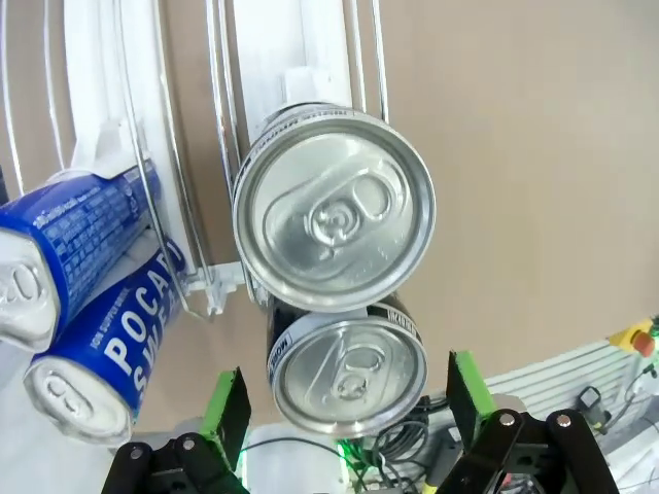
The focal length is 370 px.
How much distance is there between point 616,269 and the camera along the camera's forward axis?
1.035ft

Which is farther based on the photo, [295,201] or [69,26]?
[69,26]

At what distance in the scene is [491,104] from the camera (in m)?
0.230

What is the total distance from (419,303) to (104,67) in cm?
28.5

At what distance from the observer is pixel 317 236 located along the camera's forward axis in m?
0.096

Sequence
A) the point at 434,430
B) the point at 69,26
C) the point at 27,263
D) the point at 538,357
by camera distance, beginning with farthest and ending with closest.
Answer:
the point at 434,430, the point at 538,357, the point at 69,26, the point at 27,263

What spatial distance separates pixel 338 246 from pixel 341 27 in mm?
168

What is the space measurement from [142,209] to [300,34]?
137 mm

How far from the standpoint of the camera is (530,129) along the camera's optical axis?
0.241m

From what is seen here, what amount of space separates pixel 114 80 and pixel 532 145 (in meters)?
0.296

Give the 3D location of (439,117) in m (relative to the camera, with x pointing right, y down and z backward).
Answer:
(0.068, -0.100, -0.230)

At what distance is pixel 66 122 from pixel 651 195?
518 millimetres

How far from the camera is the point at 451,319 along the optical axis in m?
0.303

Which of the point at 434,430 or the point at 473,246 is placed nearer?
the point at 473,246

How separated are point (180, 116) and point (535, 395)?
26.87 inches

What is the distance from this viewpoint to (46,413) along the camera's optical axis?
0.120 metres

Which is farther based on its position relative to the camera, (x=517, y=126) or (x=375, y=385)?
(x=517, y=126)

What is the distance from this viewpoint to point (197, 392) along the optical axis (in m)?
0.300

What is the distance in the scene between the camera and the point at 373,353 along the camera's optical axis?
117mm

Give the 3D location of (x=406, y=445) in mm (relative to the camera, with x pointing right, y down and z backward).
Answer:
(106, 275, -520)

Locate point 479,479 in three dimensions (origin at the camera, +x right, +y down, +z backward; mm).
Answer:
(34, 51, -75)

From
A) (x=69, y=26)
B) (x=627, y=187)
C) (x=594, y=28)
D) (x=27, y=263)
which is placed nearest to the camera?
(x=27, y=263)

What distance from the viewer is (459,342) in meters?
0.316
